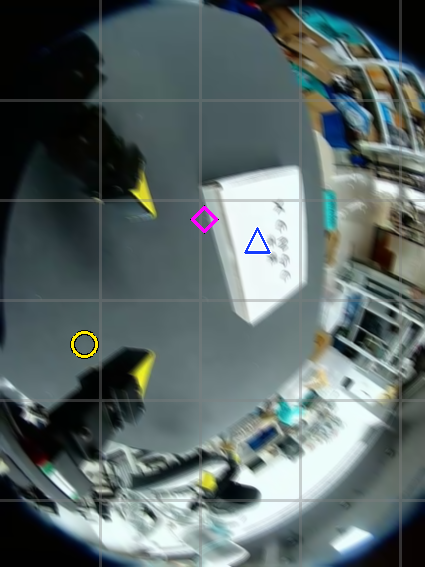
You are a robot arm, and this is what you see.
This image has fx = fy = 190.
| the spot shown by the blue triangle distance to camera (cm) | 21.3 |
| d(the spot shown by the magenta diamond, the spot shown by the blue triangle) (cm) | 6.6 |
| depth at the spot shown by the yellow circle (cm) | 17.8 |
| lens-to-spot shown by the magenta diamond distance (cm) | 20.9 |
